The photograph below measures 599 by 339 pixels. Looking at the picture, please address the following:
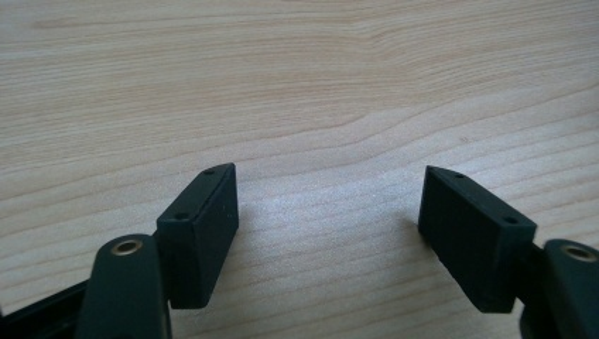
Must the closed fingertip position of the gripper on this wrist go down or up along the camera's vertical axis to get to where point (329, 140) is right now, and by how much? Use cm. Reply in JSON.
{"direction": "up", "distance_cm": 2.0}

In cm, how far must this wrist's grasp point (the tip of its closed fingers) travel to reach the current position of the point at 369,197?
1.7

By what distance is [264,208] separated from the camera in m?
0.11

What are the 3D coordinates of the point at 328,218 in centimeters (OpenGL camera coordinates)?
(1.0, -1.7, -11.0)

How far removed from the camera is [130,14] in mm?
166

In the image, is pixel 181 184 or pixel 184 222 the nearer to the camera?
pixel 184 222

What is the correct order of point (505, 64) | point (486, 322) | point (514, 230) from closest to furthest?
point (514, 230) < point (486, 322) < point (505, 64)

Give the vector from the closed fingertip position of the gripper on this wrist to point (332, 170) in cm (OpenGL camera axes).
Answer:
(0.3, 0.7, -0.7)

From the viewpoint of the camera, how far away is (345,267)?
0.10 m

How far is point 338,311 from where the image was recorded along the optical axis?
95mm

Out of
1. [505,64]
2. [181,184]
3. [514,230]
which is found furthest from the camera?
[505,64]

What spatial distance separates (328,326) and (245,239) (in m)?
0.04

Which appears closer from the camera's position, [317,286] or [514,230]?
[514,230]

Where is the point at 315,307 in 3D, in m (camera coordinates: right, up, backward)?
(0.005, -0.043, -0.096)

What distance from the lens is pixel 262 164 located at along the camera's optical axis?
12.1 cm

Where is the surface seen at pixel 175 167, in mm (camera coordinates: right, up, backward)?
(-49, 1, -120)

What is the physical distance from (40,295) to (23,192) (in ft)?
0.14

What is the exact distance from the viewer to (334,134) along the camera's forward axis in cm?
12.8

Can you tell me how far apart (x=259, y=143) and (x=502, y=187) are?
0.10m

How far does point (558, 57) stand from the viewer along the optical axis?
0.15 metres

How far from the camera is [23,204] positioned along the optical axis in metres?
0.11

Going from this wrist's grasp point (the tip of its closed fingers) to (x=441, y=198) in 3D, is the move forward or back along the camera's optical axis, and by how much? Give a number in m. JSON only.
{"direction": "back", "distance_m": 0.031}

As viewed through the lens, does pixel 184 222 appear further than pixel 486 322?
No

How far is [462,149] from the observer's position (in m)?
0.12

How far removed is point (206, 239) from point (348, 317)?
53mm

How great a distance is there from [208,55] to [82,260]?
10.3cm

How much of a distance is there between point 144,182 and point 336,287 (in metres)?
0.08
